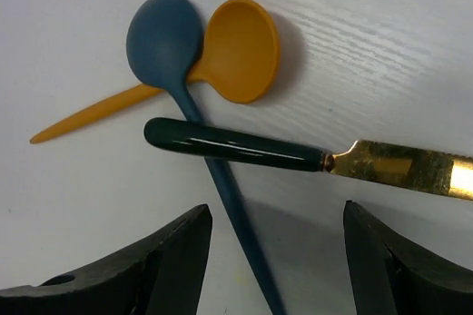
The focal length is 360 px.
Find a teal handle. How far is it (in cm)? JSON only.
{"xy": [177, 135], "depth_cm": 15.4}
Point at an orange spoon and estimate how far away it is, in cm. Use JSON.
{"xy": [238, 63], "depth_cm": 15.1}
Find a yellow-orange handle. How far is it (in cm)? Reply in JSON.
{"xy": [135, 94], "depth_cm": 17.4}
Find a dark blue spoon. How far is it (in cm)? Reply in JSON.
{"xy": [165, 31], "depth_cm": 15.7}
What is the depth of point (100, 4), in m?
0.180
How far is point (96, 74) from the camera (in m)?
0.189
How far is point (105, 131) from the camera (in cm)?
19.3
